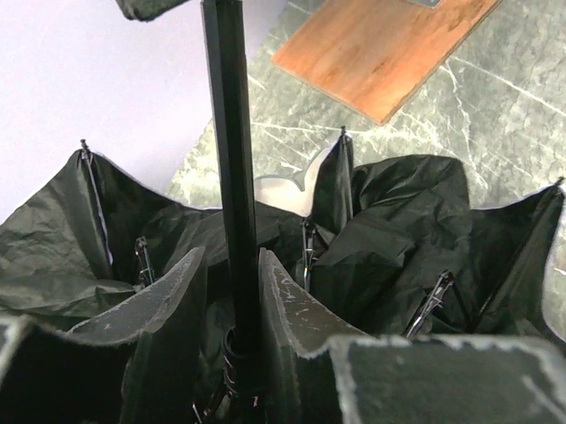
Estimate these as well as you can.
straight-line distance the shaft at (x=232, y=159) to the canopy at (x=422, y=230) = 25 cm.
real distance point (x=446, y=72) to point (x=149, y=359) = 54 cm.
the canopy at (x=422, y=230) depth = 32 cm.
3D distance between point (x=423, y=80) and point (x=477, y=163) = 13 cm.
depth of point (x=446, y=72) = 50 cm.
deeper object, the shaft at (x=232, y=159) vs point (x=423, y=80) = Point (x=423, y=80).
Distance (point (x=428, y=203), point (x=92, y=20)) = 42 cm.
